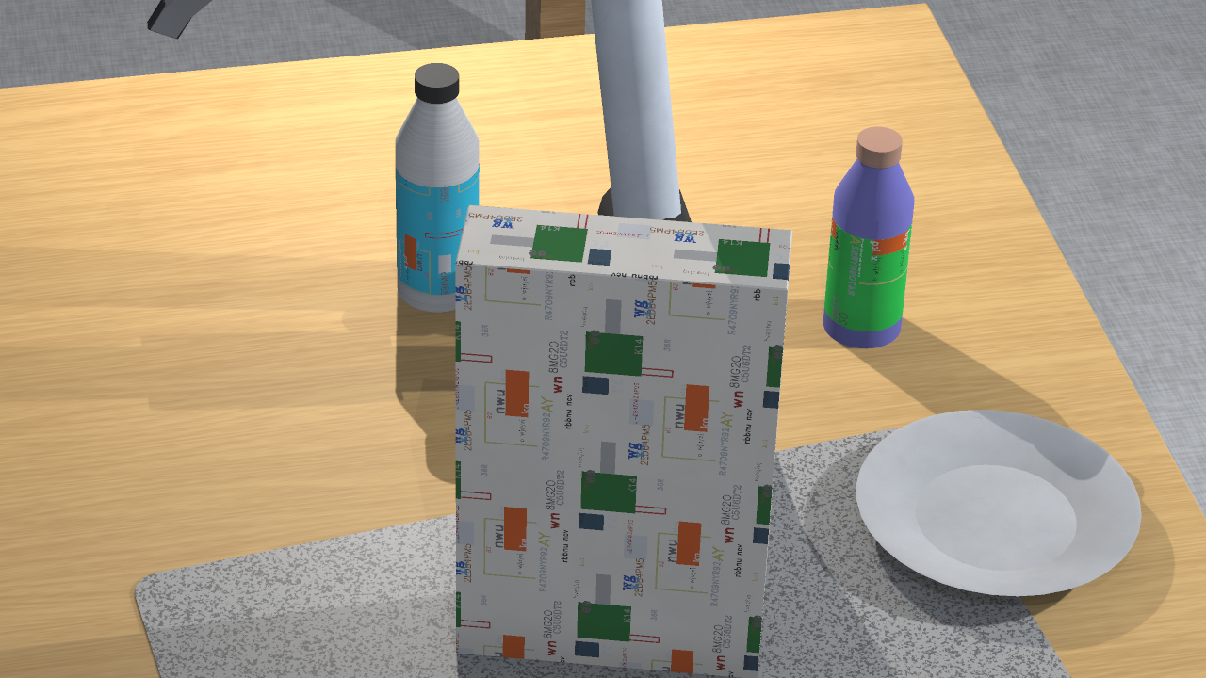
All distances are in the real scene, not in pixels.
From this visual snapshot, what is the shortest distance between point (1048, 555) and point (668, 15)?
185.9 cm

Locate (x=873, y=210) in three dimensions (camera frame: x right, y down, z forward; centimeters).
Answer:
(18.1, -8.6, 215.2)

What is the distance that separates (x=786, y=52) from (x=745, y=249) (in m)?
0.735

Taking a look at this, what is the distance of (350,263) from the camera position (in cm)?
228.3

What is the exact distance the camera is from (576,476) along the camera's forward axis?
187.2 cm

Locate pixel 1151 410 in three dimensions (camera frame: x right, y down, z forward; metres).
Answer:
(0.555, 0.072, 3.259)

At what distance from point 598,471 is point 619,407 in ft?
0.165

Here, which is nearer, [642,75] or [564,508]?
[564,508]

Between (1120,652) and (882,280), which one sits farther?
(882,280)

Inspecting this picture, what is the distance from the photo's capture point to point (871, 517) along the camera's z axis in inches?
80.83

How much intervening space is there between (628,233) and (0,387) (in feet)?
1.818

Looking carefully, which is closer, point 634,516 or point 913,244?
point 634,516

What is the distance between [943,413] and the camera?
213.5 cm

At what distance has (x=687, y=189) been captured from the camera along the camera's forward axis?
7.758 ft

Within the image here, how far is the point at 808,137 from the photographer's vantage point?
2.423 meters

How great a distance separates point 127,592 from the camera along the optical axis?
200.6 centimetres

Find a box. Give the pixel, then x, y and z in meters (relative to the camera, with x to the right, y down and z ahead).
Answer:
(616,438), at (0.008, 0.057, 1.852)

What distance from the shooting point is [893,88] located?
247.8 centimetres
